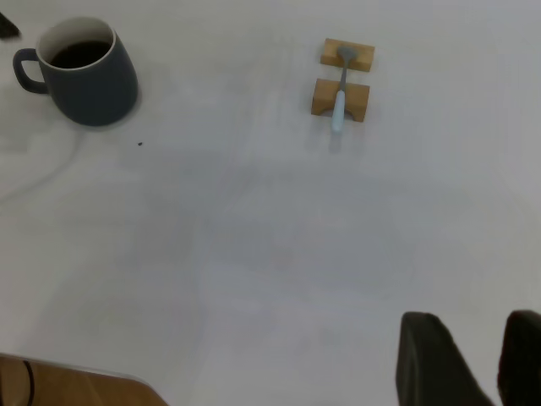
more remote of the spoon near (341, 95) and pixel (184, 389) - the spoon near (341, 95)
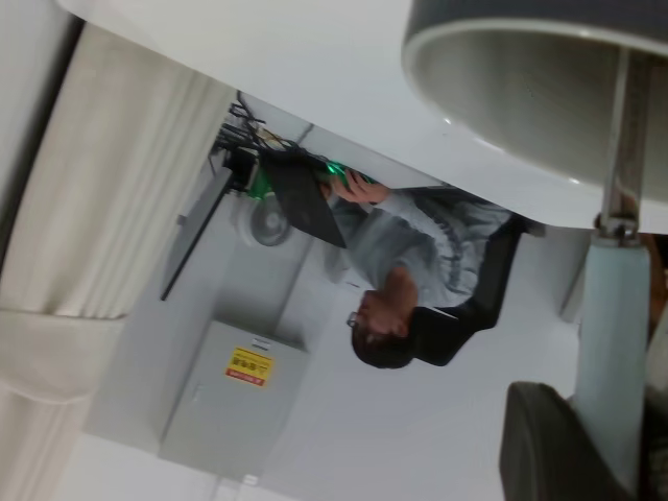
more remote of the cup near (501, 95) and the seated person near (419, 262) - the seated person
